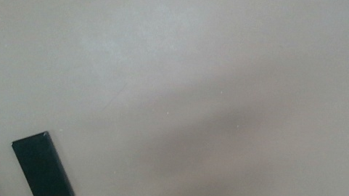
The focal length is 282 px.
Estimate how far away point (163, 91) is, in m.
0.564
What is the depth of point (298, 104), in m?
0.603
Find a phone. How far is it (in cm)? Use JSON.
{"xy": [42, 169], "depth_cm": 55.9}
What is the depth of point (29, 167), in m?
0.555
